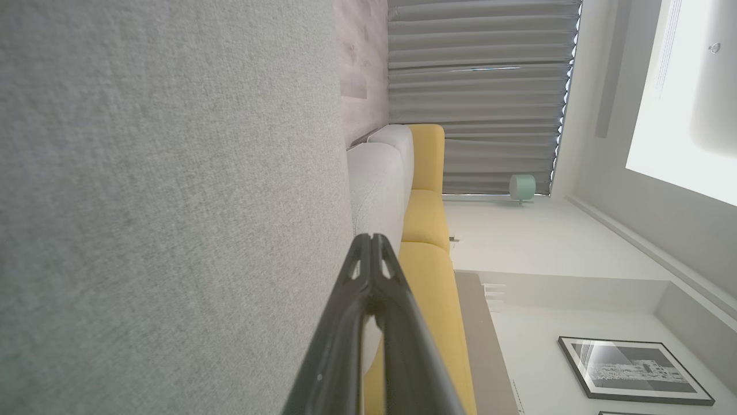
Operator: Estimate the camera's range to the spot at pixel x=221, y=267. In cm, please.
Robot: 15.4
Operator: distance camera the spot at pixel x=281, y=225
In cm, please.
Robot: 21.2
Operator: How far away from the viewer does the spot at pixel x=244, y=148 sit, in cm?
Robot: 16.9
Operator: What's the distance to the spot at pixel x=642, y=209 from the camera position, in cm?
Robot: 233.3
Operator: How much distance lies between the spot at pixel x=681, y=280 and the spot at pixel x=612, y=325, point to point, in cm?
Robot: 55.1
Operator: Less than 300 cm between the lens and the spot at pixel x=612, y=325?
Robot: Yes.
